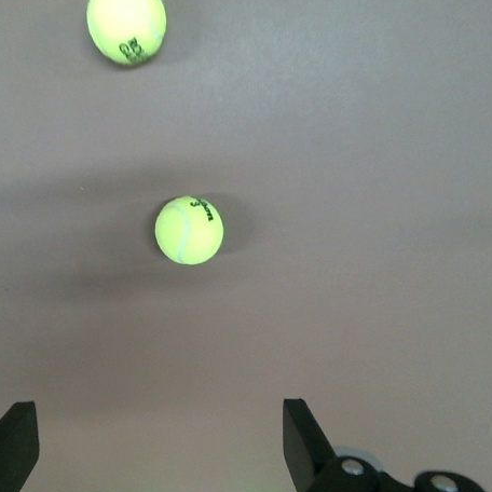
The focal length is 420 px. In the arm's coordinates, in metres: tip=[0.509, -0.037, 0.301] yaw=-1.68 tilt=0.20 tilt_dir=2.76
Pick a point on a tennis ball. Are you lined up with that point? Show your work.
Tennis ball: pixel (126, 25)
Where the gripper would land: (187, 242)
Gap right in the image ≈ -0.046 m
Gap up in the image ≈ 0.183 m
Image right, in the arm's axes = (cos(yaw), sin(yaw)) = (cos(-1.68), sin(-1.68)) = (-0.109, -0.994)
Image up, in the arm's axes = (-sin(yaw), cos(yaw)) = (0.994, -0.109)
Move = gap right × image right + gap up × image up = -0.046 × (-0.109, -0.994) + 0.183 × (0.994, -0.109) = (0.187, 0.026) m
Target = tip + move = (0.509, -0.037) + (0.187, 0.026) = (0.696, -0.011) m
Length of the move = √(0.187² + 0.026²) = 0.189 m
Lined up (within 0.02 m)? 0.189 ≥ 0.02, so no
